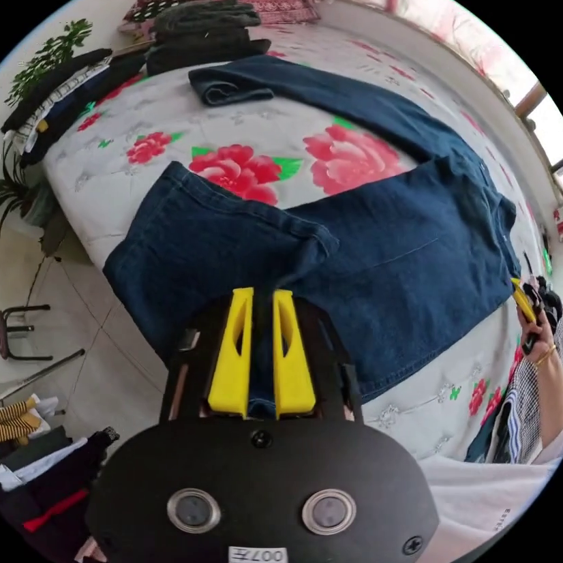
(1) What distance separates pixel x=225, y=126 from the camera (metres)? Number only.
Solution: 0.252
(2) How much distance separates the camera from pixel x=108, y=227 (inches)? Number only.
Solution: 7.6
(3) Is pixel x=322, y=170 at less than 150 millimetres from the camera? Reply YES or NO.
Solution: NO
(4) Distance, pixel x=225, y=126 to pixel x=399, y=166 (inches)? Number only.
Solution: 12.4
